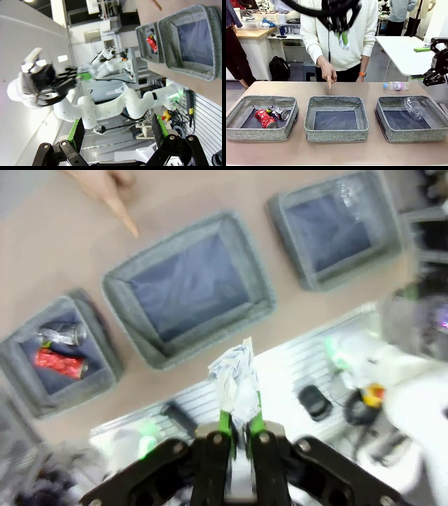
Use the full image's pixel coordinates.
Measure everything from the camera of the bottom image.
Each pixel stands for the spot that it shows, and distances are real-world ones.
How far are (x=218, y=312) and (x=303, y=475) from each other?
46.6 centimetres

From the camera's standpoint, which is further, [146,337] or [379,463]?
[379,463]

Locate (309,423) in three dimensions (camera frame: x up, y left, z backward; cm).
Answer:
(-29.8, -30.3, -85.7)

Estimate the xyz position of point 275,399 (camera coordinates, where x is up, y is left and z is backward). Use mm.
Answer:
(-187, -160, -803)

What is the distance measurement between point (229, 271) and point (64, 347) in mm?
416

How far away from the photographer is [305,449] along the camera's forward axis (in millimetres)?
98

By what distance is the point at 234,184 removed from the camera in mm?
468

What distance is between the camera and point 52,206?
414 mm

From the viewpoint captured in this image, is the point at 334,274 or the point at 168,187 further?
the point at 334,274

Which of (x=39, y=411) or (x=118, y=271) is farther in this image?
(x=39, y=411)

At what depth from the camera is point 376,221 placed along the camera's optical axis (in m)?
0.51

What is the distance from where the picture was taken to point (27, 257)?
0.44 meters

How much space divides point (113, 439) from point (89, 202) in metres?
0.72

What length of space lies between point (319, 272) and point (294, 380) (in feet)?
1.25

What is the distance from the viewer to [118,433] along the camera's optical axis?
755 mm

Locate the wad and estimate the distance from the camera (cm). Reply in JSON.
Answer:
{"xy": [235, 380], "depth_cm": 12.8}

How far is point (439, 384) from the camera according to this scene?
40.2cm

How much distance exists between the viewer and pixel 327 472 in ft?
0.28
